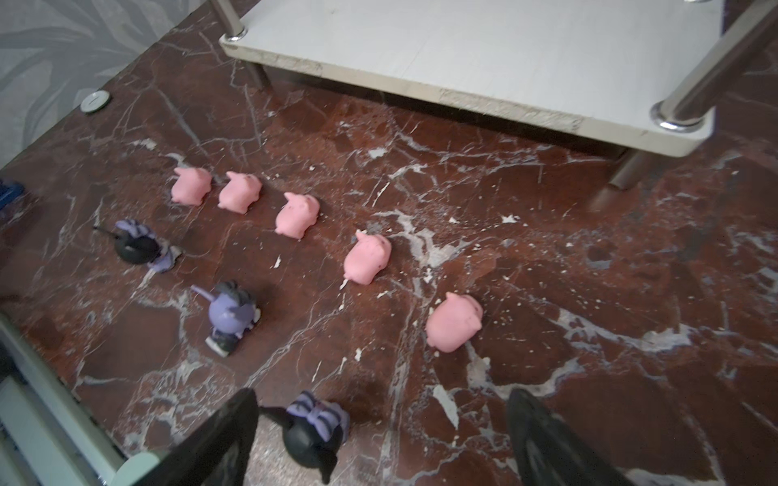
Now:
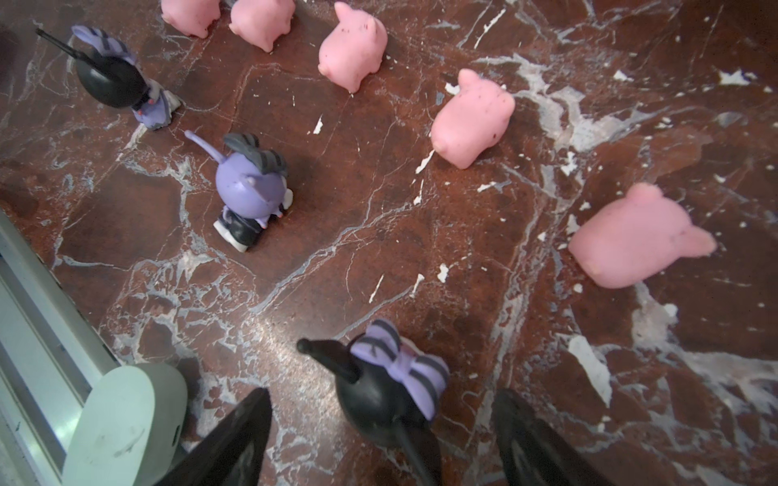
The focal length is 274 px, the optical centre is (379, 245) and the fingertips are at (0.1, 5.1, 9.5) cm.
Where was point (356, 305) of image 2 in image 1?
[303, 384]
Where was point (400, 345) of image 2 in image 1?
[317, 403]
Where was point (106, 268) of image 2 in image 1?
[120, 382]
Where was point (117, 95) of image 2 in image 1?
[140, 259]
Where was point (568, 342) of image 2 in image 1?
[432, 390]
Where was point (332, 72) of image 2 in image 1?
[284, 232]
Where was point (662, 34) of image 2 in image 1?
[472, 195]
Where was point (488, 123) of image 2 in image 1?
[374, 260]
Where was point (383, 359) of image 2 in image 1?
[304, 411]
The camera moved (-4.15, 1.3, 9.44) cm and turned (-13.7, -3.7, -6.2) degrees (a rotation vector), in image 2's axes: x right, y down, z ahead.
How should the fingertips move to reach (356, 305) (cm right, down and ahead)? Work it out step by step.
In image 1: (303, 384)
Lens distortion: small
With the camera's turn undone = (303, 384) rotated by (13.7, 3.7, 6.2) degrees = (317, 301)
Parallax in x = 317 - 356 = -39 px
Pixels from centre = 317 - 379 = -62 px
Depth = (focal length * move right - pixels from centre * move ahead) / parallax = (274 * (-4.15) - (-62) * 9.44) / (-39) = (-1137.1 - (-585.28)) / (-39) = -551.82 / (-39) = 14.1 cm
Right of the camera: about -1.2 cm
Down from the camera: about 2.9 cm
From the fingertips = (right, down, depth) - fingertips = (-1.2, 2.9, 14.1) - (0.1, 5.1, 9.5) = (-1.3, -2.2, 4.6) cm
Between the fingers? no
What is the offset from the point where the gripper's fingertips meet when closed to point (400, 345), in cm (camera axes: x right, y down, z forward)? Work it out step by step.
In image 1: (317, 403)
Lens distortion: small
With the camera's turn undone = (317, 403) rotated by (13.7, 3.7, 6.2) degrees = (329, 318)
Parallax in x = 329 - 400 = -71 px
Pixels from centre = 329 - 379 = -50 px
Depth = (focal length * move right - pixels from centre * move ahead) / parallax = (274 * (-4.15) - (-50) * 9.44) / (-71) = (-1137.1 - (-472)) / (-71) = -665.1 / (-71) = 9.4 cm
Right of the camera: about 0.7 cm
Down from the camera: about 3.2 cm
From the fingertips = (right, down, depth) - fingertips = (0.7, 3.2, 9.4) - (0.1, 5.1, 9.5) = (0.6, -1.9, -0.1) cm
Between the fingers? maybe
